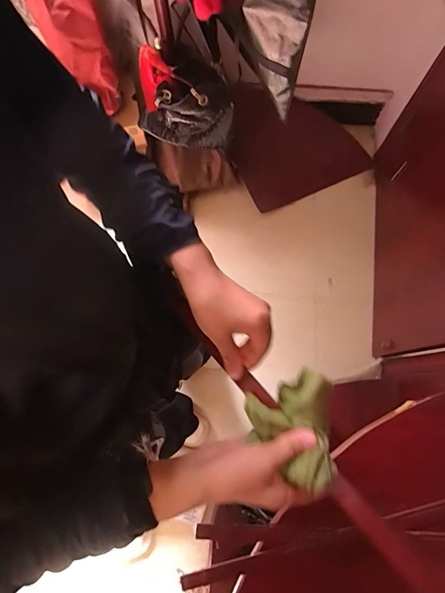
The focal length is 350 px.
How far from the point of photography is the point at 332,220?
140.8 cm

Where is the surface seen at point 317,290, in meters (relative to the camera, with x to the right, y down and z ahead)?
(0.355, -0.024, 1.311)

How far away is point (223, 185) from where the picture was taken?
1.408 m

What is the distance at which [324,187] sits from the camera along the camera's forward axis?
56.27 inches

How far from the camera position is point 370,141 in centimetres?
152.7

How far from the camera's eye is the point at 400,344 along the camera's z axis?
115.6cm

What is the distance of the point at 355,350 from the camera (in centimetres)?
127.1

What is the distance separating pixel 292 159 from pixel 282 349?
785 mm

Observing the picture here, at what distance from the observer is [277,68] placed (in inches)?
32.42

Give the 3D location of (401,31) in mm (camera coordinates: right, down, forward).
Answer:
(625, -924, 1219)

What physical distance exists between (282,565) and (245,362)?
1.102 feet

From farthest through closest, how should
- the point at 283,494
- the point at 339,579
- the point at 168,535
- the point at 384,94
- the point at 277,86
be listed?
the point at 384,94 > the point at 168,535 > the point at 277,86 > the point at 339,579 > the point at 283,494

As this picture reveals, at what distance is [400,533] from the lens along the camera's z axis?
48.6cm

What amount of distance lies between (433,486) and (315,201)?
3.715 feet

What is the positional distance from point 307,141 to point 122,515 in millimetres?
1443

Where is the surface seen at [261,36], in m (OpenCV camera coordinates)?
(0.087, -0.586, 0.786)

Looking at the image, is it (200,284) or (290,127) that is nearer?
(200,284)

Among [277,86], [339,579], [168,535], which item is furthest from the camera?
[168,535]

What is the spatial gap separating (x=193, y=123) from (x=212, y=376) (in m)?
0.865

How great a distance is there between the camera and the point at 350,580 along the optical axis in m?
0.475

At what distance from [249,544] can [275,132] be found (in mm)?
1356

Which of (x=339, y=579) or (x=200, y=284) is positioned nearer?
(x=200, y=284)

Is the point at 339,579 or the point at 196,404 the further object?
the point at 196,404
